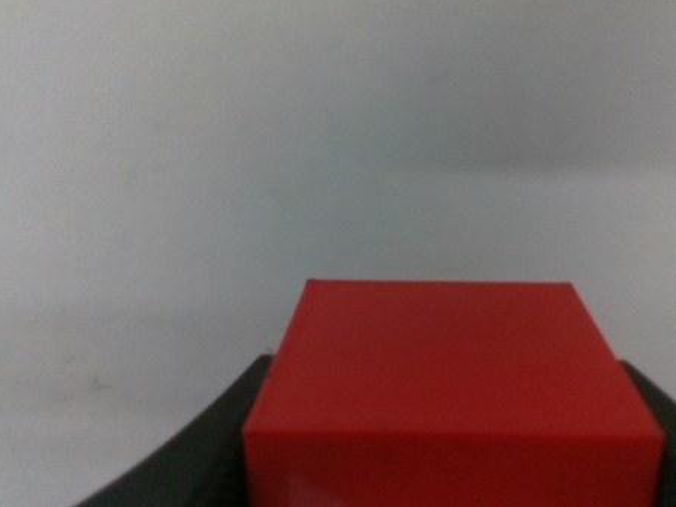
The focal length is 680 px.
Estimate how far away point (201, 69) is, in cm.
18.9
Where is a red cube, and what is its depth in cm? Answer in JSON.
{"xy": [447, 400], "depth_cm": 9.2}
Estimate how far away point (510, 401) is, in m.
0.093
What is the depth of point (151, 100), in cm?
19.3
